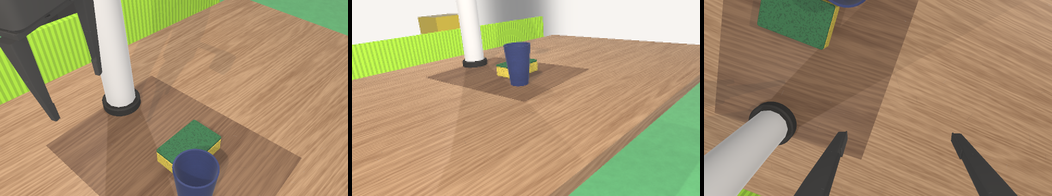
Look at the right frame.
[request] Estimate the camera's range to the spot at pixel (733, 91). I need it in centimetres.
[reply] roughly 46.6 centimetres
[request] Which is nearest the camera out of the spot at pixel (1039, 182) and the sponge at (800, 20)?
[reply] the sponge at (800, 20)
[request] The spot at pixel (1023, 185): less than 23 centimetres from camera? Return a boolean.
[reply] false
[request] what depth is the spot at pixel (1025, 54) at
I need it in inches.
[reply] roughly 15.9 inches
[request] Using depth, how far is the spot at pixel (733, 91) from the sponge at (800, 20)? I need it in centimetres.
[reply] roughly 21.4 centimetres
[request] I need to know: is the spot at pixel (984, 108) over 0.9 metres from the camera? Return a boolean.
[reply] false
